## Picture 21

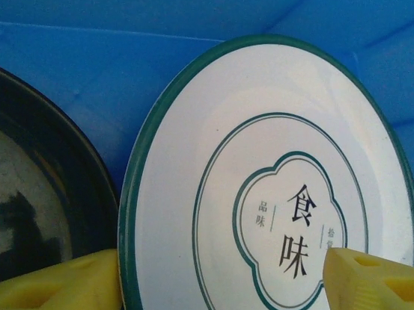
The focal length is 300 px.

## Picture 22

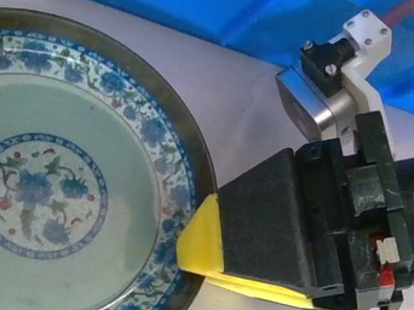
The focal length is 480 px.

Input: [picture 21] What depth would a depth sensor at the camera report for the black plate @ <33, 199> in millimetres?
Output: 105 millimetres
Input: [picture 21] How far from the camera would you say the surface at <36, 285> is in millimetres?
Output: 73 millimetres
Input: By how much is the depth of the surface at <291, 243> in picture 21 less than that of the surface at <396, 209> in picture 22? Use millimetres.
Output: 21 millimetres
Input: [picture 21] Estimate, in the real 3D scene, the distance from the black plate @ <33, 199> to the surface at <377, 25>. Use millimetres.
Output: 196 millimetres
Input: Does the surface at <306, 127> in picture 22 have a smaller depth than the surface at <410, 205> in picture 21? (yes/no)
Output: no
